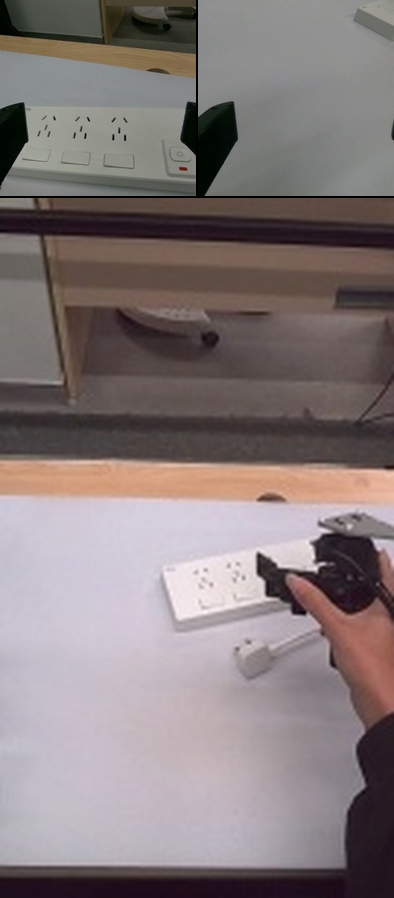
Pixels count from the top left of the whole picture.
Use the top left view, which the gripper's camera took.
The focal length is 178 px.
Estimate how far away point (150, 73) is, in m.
0.290
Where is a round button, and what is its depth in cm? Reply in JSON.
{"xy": [180, 154], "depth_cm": 16.8}
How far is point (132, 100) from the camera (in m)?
0.256
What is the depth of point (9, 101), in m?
0.292
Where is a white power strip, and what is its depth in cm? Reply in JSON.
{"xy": [107, 150], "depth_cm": 18.3}
